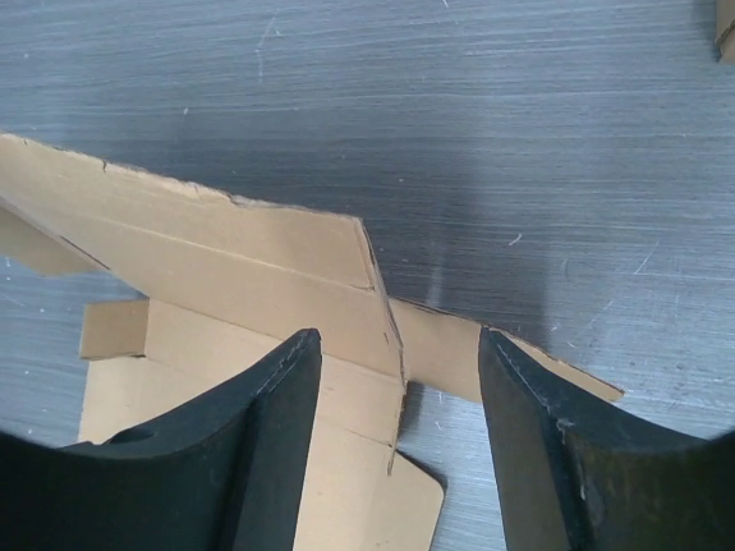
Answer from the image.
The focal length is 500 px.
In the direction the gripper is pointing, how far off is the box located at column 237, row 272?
0.104 m more.
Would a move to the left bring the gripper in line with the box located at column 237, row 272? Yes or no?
Yes.
